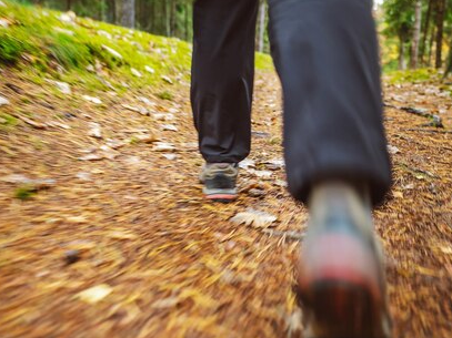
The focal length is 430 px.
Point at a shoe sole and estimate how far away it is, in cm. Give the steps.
Position in the image: (344, 316)
Edges: (301, 303), (390, 331)
Size in pixels = sqrt((390 - 301)^2 + (331 - 303)^2) = 93 px
Real size ≈ 10.6 cm
Distance from the camera = focal length * real size / size in pixels = 430 * 10.6 / 93 = 49.0 cm
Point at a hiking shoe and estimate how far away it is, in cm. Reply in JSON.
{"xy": [342, 274], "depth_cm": 47.6}
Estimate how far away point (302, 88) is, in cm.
53.6
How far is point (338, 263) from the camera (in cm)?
47.9
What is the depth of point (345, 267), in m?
0.48
